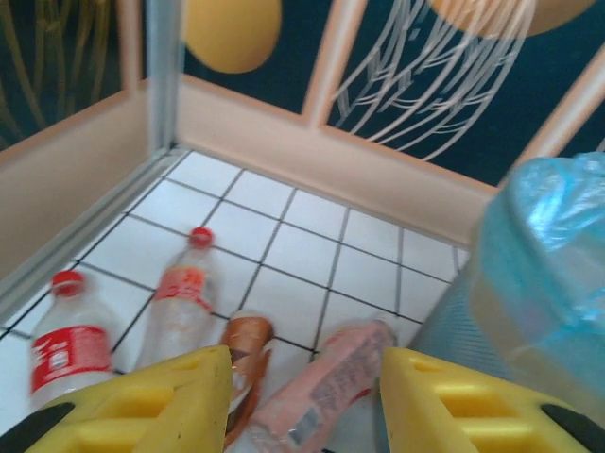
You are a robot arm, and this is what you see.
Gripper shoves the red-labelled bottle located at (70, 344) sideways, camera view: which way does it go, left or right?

left

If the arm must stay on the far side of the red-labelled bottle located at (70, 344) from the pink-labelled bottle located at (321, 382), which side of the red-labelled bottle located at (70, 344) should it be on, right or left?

left

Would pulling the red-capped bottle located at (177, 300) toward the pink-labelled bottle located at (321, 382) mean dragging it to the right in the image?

yes

